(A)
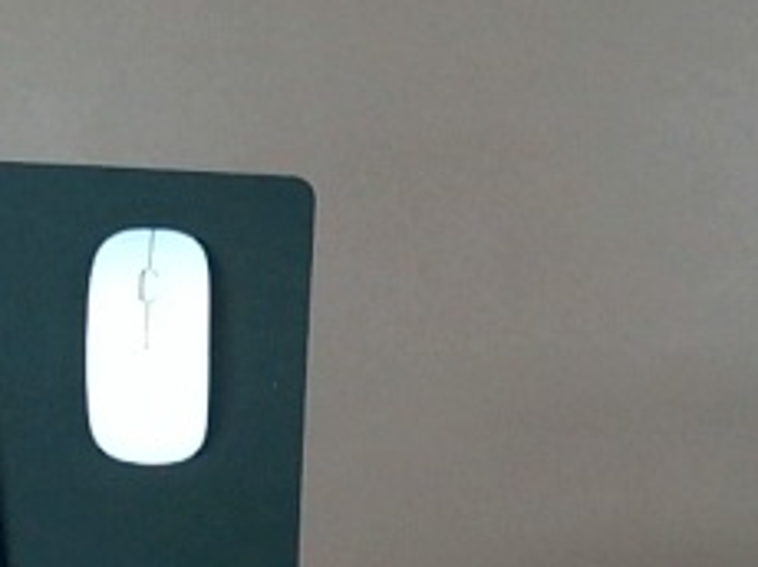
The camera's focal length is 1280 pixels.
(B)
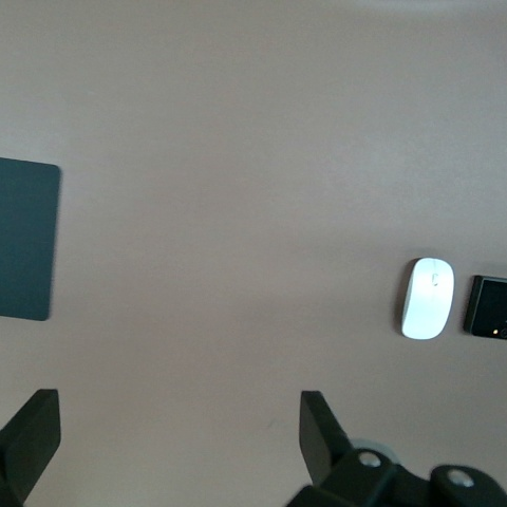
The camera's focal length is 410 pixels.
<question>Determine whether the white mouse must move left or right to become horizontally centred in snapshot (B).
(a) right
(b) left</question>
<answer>b</answer>
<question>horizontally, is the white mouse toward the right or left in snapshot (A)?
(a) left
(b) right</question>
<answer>a</answer>
